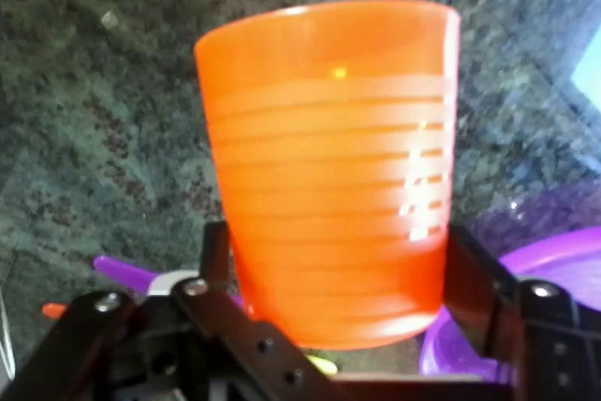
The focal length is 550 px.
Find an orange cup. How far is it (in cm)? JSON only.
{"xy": [327, 76], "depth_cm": 12.4}
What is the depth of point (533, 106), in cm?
23.7
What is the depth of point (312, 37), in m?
0.122
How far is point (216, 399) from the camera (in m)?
0.102
